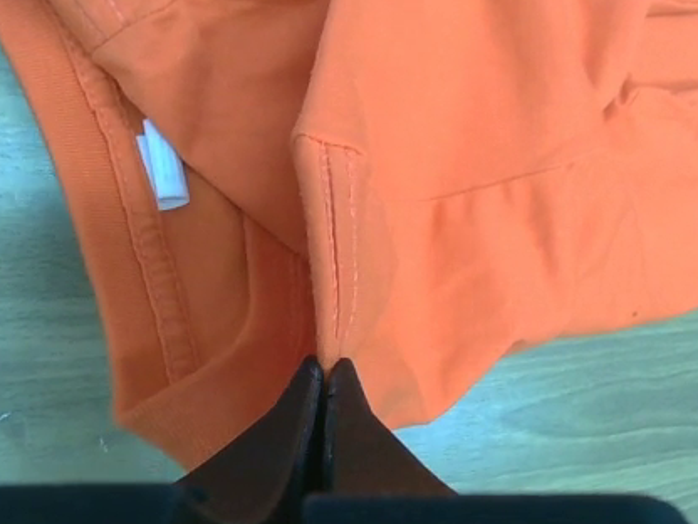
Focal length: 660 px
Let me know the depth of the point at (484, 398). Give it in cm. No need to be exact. I'd say 27 centimeters.
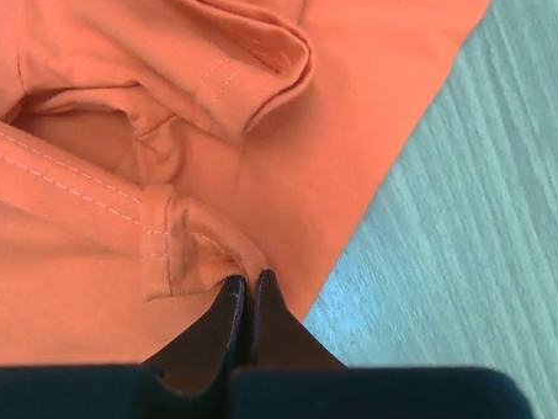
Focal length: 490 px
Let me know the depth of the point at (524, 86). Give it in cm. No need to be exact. I'd say 19 centimeters.
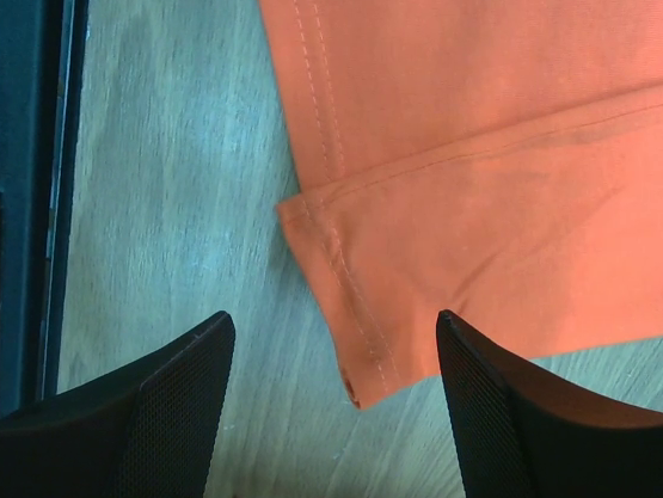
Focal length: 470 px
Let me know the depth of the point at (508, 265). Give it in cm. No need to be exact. I'd say 17 centimeters.
